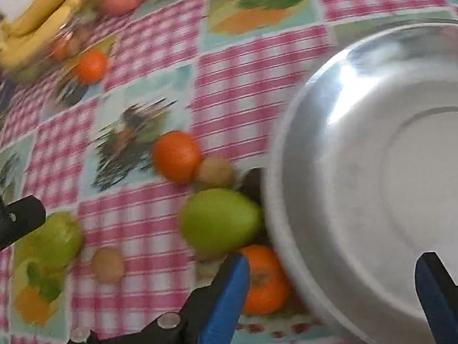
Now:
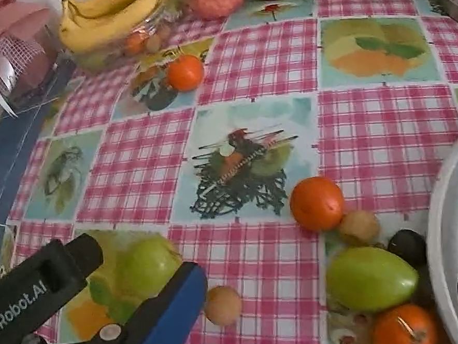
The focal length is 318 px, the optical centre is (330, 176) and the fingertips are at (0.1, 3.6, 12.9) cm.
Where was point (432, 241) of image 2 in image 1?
[271, 174]
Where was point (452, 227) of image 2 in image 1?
[305, 160]
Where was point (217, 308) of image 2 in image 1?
[104, 269]
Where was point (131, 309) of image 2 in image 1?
[54, 284]
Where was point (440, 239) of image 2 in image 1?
[281, 172]
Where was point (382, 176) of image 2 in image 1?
[248, 122]
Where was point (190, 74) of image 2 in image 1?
[94, 67]
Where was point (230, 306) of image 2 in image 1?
[113, 266]
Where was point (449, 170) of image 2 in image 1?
[295, 101]
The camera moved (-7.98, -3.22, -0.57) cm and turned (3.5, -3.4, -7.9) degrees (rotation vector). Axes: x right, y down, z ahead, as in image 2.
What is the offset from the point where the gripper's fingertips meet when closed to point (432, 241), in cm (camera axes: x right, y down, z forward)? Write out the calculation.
Same point in image 1: (271, 174)
Lens distortion: small
With the camera's turn undone = (271, 174) rotated by (-3.5, 3.4, 7.9) degrees = (290, 187)
Parallax in x = 290 - 432 = -142 px
Pixels from centre = 290 - 330 = -40 px
Depth = (focal length * move right - pixels from centre * move ahead) / parallax = (318 * (-7.98) - (-40) * (-0.57)) / (-142) = (-2537.64 - 22.8) / (-142) = -2560.44 / (-142) = 18.0 cm
Right of the camera: about 6.1 cm
Down from the camera: about 3.8 cm
From the fingertips = (right, down, depth) - fingertips = (6.1, 3.8, 18.0) - (0.1, 3.6, 12.9) = (6.0, 0.2, 5.1) cm
Would closing now pinch that exact spot? no
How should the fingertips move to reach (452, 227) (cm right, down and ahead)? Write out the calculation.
Same point in image 1: (305, 160)
Lens distortion: small
With the camera's turn undone = (305, 160) rotated by (-3.5, 3.4, 7.9) degrees = (325, 177)
Parallax in x = 325 - 452 = -127 px
Pixels from centre = 325 - 330 = -5 px
Depth = (focal length * move right - pixels from centre * move ahead) / parallax = (318 * (-7.98) - (-5) * (-0.57)) / (-127) = (-2537.64 - 2.85) / (-127) = -2540.49 / (-127) = 20.0 cm
Right of the camera: about 8.2 cm
Down from the camera: about 3.4 cm
From the fingertips = (right, down, depth) - fingertips = (8.2, 3.4, 20.0) - (0.1, 3.6, 12.9) = (8.1, -0.2, 7.1) cm
Would closing now pinch that exact spot? no
